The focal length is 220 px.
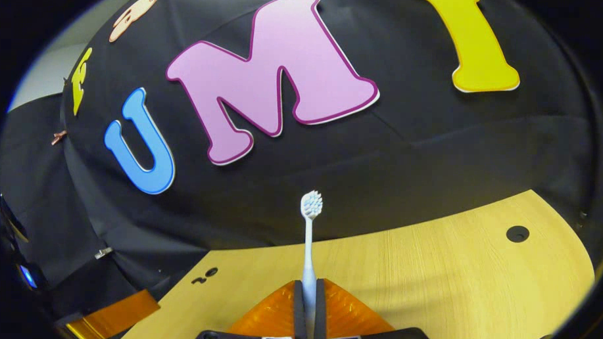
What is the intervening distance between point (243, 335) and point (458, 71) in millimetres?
442

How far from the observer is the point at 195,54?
1.012 feet

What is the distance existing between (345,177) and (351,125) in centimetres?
11.3

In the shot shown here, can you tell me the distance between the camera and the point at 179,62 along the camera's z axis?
319mm

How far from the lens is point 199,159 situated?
0.43 metres

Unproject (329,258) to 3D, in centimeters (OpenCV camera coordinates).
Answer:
(6.5, 23.1, 44.3)

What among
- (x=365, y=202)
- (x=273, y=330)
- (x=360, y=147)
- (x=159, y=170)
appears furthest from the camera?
(x=159, y=170)

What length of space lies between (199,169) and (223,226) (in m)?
0.23

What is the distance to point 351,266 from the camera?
38.7 cm

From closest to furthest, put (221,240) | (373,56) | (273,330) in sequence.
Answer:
(273,330) < (373,56) < (221,240)

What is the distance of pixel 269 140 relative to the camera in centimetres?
37.6

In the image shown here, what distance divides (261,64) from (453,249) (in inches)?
19.78

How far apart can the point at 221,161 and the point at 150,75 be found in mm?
299

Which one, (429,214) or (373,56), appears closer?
(373,56)

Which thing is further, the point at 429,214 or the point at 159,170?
the point at 159,170

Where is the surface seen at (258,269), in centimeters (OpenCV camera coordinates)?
(-12.1, 30.6, 50.9)

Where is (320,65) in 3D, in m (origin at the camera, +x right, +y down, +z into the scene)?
(0.028, -0.186, 0.294)

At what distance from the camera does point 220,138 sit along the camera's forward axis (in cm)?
38.9

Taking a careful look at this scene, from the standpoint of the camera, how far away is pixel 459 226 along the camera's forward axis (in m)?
0.34

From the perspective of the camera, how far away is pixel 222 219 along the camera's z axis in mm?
544

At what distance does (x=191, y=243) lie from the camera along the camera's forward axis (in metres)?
0.67

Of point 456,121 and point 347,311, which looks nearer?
point 347,311
